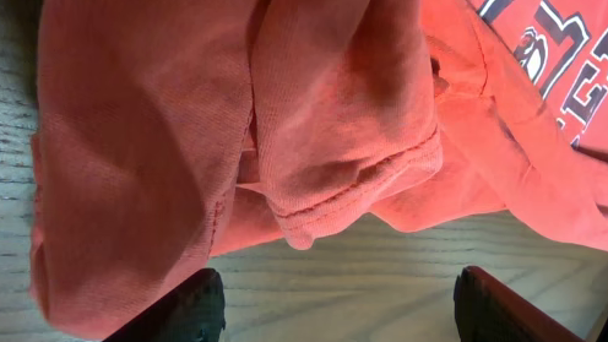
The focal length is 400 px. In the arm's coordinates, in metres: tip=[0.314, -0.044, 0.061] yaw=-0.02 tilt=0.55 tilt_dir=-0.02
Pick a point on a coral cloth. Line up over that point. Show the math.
Coral cloth: pixel (286, 90)
Where the gripper would land: (251, 181)
Offset right in the picture ~ 0.011 m
Offset up in the picture ~ 0.033 m
Picture right, in the arm's axes = (cos(yaw), sin(yaw)) = (cos(-0.02), sin(-0.02)) = (1.000, -0.020)
Picture up, in the arm's axes = (-sin(yaw), cos(yaw)) = (0.020, 1.000)
Move = offset right * picture right + offset up * picture up = 0.011 * (1.000, -0.020) + 0.033 * (0.020, 1.000) = (0.012, 0.033) m
New position = tip + move = (0.314, -0.044) + (0.012, 0.033) = (0.326, -0.011) m
Length of the move = sqrt(0.012**2 + 0.033**2) = 0.035 m
Lined up to begin with (within 0.02 m)? 0.035 >= 0.02, so no
